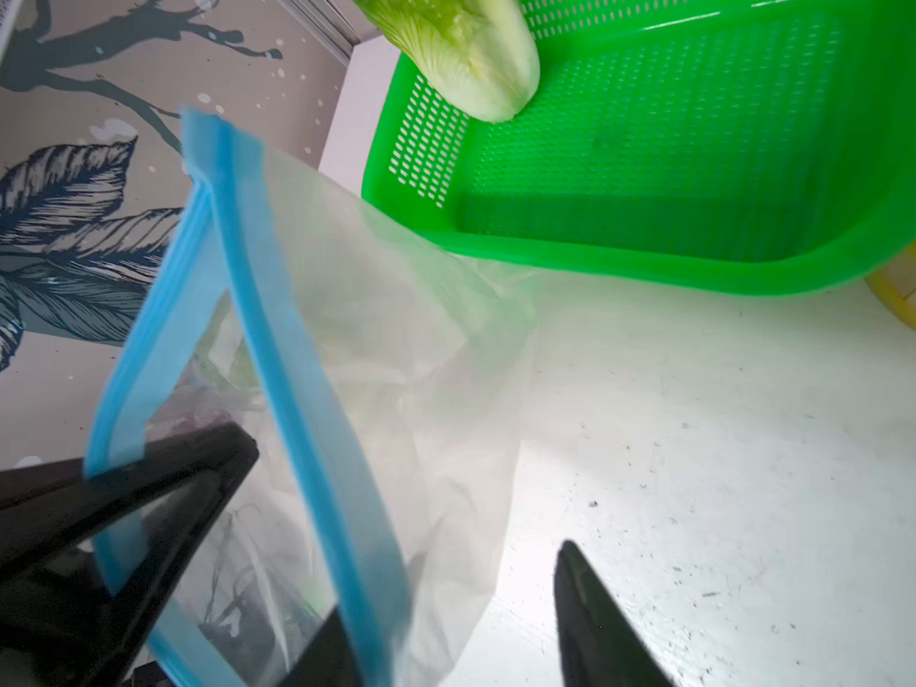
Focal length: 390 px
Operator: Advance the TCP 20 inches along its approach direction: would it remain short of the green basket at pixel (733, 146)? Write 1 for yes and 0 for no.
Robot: 0
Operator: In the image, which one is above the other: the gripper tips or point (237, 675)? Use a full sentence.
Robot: In the image, the gripper tips are above point (237, 675).
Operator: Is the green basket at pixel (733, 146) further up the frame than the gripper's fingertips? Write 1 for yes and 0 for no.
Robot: 1.
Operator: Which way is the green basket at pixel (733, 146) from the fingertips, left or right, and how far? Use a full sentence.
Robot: Measured sideways from the fingers, the position of the green basket at pixel (733, 146) is 18.9 centimeters to the right.
